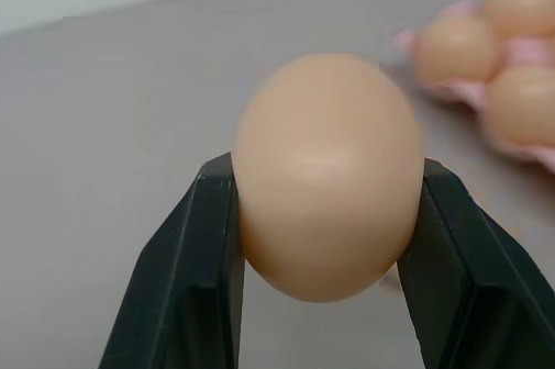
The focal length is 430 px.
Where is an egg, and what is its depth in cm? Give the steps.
Location: (329, 161)
Edge pixels: (237, 187), (423, 166)
Size in pixels = √((423 - 237)² + (187 - 166)²) = 187 px
Actual size ≈ 3.4 cm
Depth = focal length · actual size / size in pixels = 430 · 3.4 / 187 = 7.8 cm
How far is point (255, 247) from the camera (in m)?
0.08
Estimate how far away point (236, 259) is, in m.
0.07
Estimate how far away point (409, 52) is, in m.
0.21
